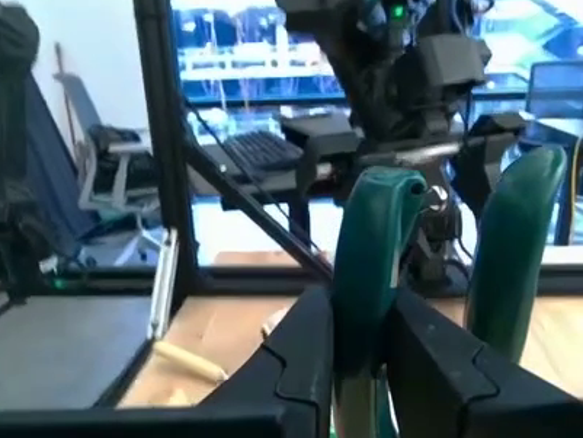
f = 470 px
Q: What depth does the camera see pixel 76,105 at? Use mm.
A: 2897 millimeters
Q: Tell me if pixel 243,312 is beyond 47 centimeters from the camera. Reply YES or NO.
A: YES
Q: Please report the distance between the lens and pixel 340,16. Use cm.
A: 31.5 centimeters
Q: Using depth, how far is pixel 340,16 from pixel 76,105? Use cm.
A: 295.0 centimeters
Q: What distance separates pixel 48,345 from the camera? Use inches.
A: 85.1 inches
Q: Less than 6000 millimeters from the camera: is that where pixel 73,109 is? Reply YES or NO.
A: YES
